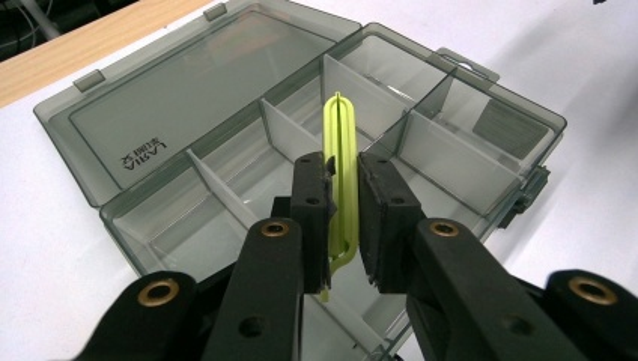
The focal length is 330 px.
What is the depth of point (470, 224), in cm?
18.2
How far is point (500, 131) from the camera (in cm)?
19.5
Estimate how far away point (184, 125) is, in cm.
22.9
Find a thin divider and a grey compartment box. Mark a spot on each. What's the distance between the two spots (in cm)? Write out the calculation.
Thin divider: at (214, 182), depth ≈ 16.2 cm
Grey compartment box: at (182, 128), depth ≈ 22.8 cm
Gap across the image ≈ 5.7 cm
Depth gap = 22.8 - 16.2 = 6.6 cm
Distance = sqrt(gap across the image^2 + depth gap^2) = sqrt(5.7^2 + 6.6^2) = 8.7 cm
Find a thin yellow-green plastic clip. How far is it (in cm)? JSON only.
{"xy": [339, 131], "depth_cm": 9.9}
